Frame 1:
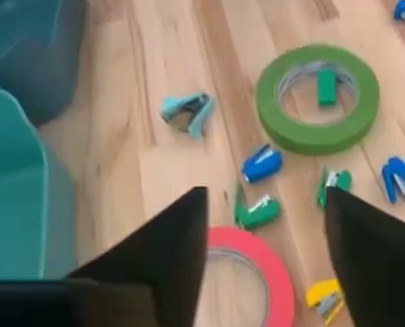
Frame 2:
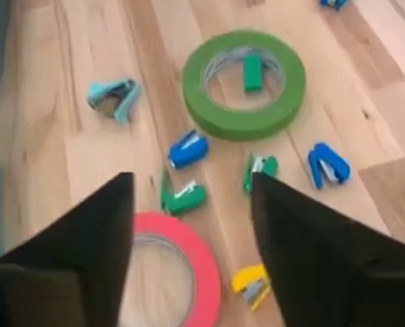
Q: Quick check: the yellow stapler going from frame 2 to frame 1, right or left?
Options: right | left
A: right
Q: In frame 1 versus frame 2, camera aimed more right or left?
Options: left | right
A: left
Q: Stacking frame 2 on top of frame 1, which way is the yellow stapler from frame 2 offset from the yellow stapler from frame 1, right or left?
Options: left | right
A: left
